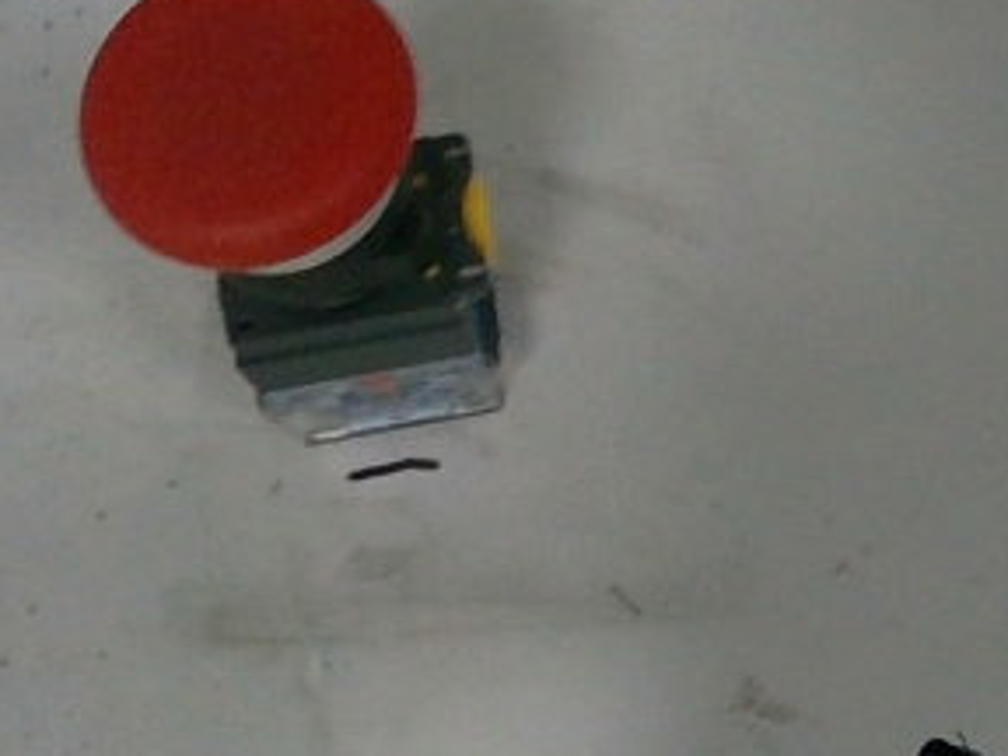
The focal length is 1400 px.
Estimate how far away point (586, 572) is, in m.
0.210
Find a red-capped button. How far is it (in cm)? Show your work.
Location: (246, 103)
Opposite edges: (82, 115), (414, 115)
Size in pixels = 414 − 82 = 332 px
Physical size ≈ 3.7 cm
Depth = focal length × physical size ÷ size in pixels = 1400 × 3.7 ÷ 332 = 15.6 cm
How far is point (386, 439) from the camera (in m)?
0.217
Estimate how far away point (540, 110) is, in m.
0.229
